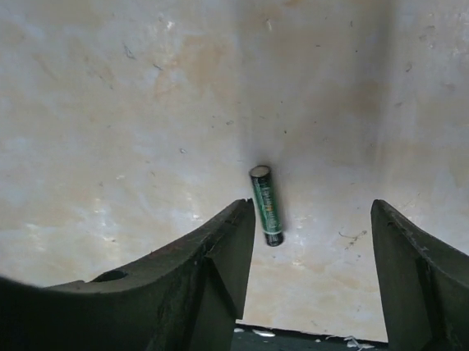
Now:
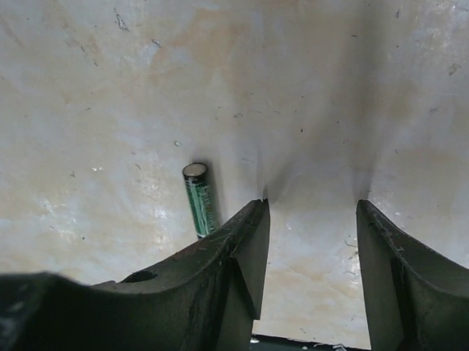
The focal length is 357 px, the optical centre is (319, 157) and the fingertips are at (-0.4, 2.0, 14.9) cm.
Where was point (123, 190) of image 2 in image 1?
[142, 196]
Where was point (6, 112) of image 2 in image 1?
[47, 134]
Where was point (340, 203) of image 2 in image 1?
[330, 197]
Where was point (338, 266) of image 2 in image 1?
[337, 257]
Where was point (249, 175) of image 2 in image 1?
[245, 176]
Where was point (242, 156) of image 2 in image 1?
[238, 158]
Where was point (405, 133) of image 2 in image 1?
[376, 127]
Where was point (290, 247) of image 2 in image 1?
[290, 241]
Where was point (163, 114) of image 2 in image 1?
[168, 126]
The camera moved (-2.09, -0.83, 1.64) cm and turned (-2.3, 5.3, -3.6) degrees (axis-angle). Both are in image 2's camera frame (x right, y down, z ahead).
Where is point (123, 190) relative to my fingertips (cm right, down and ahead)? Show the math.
Match in image 1: (142, 196)
Lens distortion: small
Corrected for the turn = (142, 196) rotated by (2.3, -5.3, 3.6) degrees = (98, 170)
Shift in x = 98 - 123 = -25 px
Pixels from centre = 98 - 319 = -221 px
Depth = (focal length * move right - pixels from centre * move ahead) / shift = (357 * (-2.09) - (-221) * 1.64) / (-25) = (-746.13 - (-362.44)) / (-25) = -383.69 / (-25) = 15.3 cm
Right of the camera ~ -8.5 cm
Down from the camera ~ 1.5 cm
Offset = (right, down, depth) - fingertips = (-8.5, 1.5, 15.3) - (-0.4, 2.0, 14.9) = (-8.1, -0.5, 0.4) cm
Would the fingertips close on that exact spot? no
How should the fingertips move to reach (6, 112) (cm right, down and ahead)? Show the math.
Match in image 1: (47, 134)
Lens distortion: small
Corrected for the turn = (47, 134) rotated by (2.3, -5.3, 3.6) degrees = (-8, 97)
Shift in y = 97 - 112 = -15 px
Pixels from centre = 97 - 157 = -60 px
Depth = (focal length * move down - pixels from centre * move ahead) / shift = (357 * (-0.83) - (-60) * 1.64) / (-15) = (-296.31 - (-98.4)) / (-15) = -197.91 / (-15) = 13.2 cm
Right of the camera ~ -11.8 cm
Down from the camera ~ -1.7 cm
Offset = (right, down, depth) - fingertips = (-11.8, -1.7, 13.2) - (-0.4, 2.0, 14.9) = (-11.4, -3.7, -1.7) cm
Would the fingertips close on that exact spot? no
